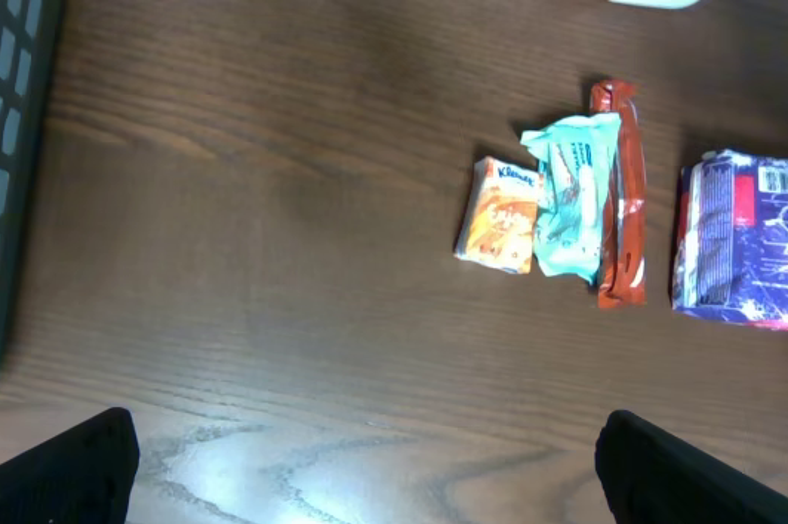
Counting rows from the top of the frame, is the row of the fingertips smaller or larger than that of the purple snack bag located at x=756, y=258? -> The row number is larger for the fingertips.
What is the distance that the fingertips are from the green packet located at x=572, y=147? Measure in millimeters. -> 305 millimeters in a straight line.
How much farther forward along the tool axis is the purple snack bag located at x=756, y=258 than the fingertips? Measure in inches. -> Around 9.2 inches to go.
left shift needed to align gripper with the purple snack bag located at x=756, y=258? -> Nope
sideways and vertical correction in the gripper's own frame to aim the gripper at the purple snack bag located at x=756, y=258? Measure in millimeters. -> It's 275 millimeters to the right and 70 millimeters down.
